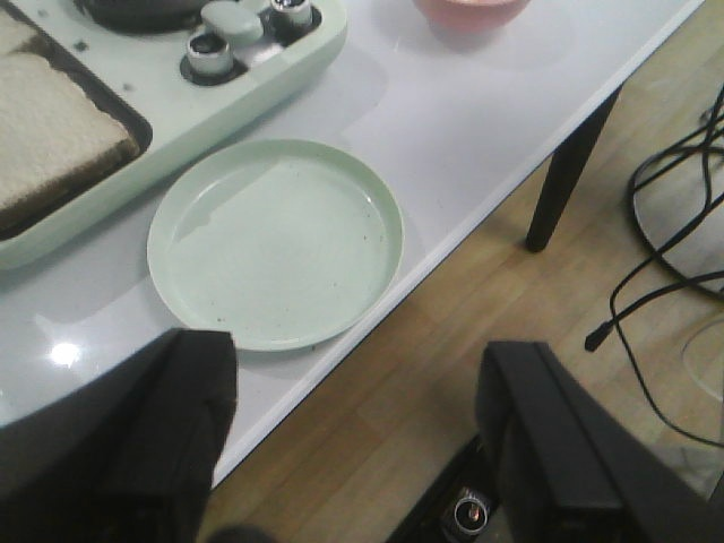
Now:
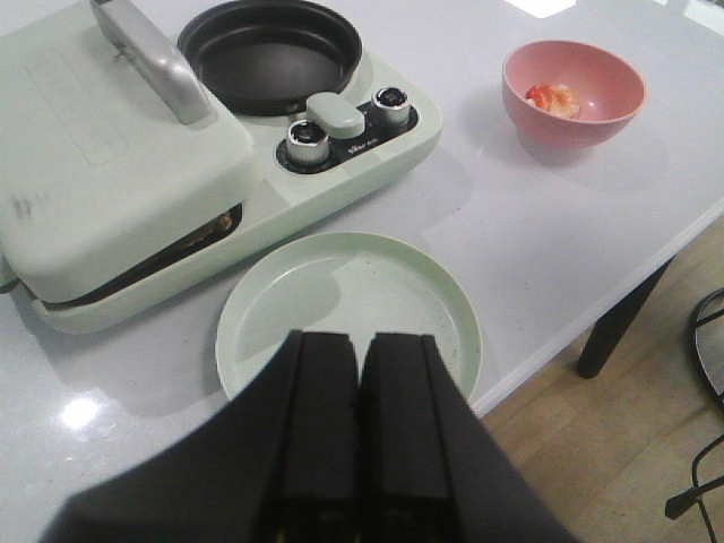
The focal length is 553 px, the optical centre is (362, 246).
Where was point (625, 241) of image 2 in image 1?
[533, 113]
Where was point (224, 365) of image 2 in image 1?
[163, 281]
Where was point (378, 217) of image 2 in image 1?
[297, 121]
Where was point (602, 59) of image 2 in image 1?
out of view
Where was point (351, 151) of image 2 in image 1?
[256, 57]
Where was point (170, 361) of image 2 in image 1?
[112, 284]
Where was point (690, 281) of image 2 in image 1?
[627, 150]
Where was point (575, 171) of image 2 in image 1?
[485, 50]
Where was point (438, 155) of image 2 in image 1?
[351, 51]
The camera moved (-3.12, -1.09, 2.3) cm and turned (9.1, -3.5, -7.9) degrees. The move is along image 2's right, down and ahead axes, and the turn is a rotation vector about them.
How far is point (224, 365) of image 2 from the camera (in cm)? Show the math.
Same point in image 1: (163, 281)
Lens distortion: small
Corrected for the turn = (163, 281) rotated by (-9.1, 3.5, 7.9) degrees = (188, 343)
Shift in x = 188 - 224 = -36 px
Pixels from centre = 188 - 362 = -174 px
Depth = (focal length * move right - pixels from centre * move ahead) / shift = (553 * (-3.12) - (-174) * 2.3) / (-36) = (-1725.36 - (-400.2)) / (-36) = -1325.16 / (-36) = 36.8 cm
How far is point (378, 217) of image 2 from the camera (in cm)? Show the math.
Same point in image 1: (297, 121)
Lens distortion: small
Corrected for the turn = (297, 121) rotated by (-9.1, 3.5, 7.9) degrees = (343, 206)
Shift in x = 343 - 378 = -35 px
Pixels from centre = 343 - 362 = -19 px
Depth = (focal length * move right - pixels from centre * move ahead) / shift = (553 * (-3.12) - (-19) * 2.3) / (-35) = (-1725.36 - (-43.7)) / (-35) = -1681.66 / (-35) = 48.0 cm
